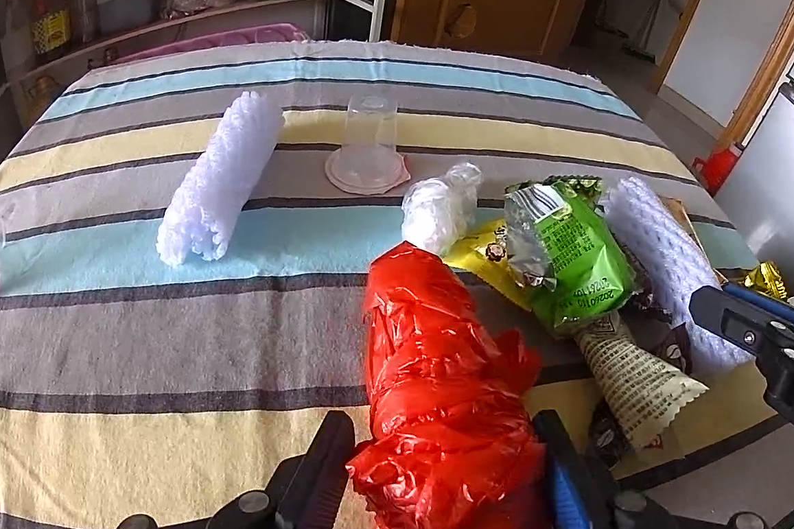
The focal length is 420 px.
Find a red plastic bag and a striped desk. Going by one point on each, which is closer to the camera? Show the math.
Red plastic bag: pixel (449, 414), depth ≈ 10.0 cm
Striped desk: pixel (106, 379), depth ≈ 12.1 cm
Depths: 10.0 < 12.1
Closer: red plastic bag
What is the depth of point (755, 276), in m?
0.17
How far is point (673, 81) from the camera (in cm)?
203.9
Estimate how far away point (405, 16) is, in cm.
99.1
